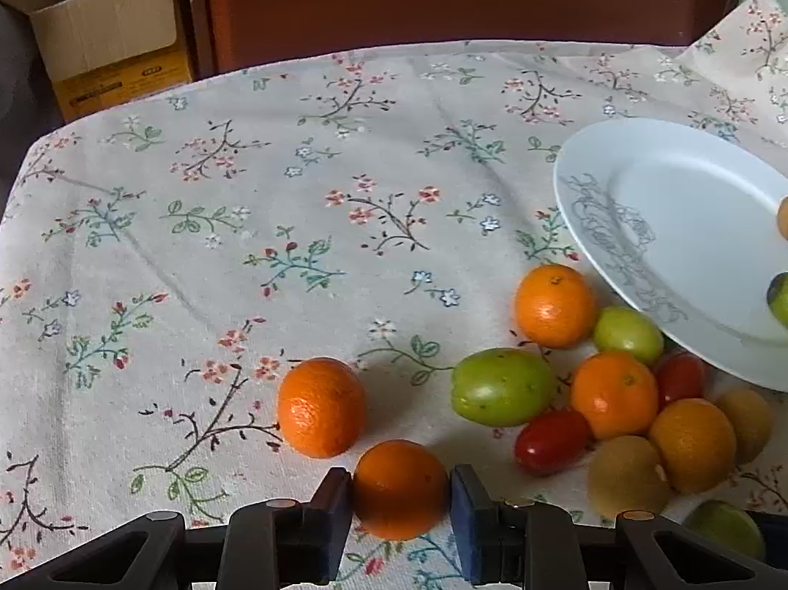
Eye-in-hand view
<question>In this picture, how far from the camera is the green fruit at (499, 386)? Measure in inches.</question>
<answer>7.0 in</answer>
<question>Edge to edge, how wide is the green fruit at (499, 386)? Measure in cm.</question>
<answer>3.6 cm</answer>
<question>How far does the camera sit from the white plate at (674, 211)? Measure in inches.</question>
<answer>10.5 in</answer>
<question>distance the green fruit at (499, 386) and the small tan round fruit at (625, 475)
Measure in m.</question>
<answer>0.051 m</answer>
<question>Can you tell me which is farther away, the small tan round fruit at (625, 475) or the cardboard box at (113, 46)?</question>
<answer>the cardboard box</answer>
